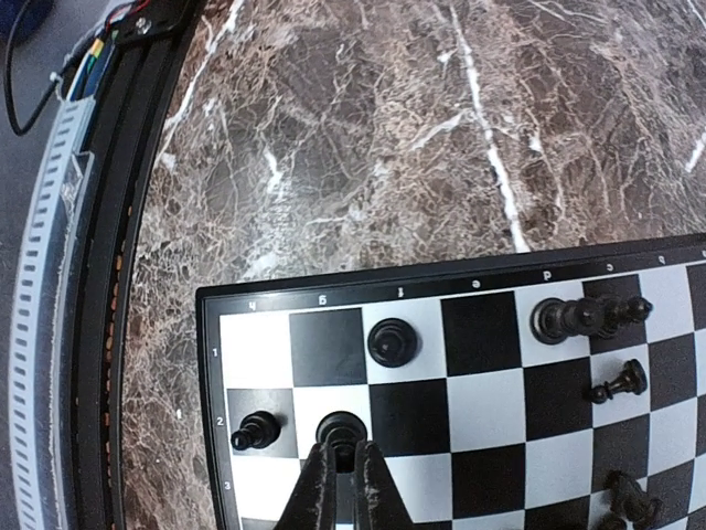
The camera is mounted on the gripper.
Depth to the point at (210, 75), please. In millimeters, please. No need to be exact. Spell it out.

two hundred fourteen millimetres

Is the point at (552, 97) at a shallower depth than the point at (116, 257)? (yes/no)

yes

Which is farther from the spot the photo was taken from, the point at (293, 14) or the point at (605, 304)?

the point at (293, 14)

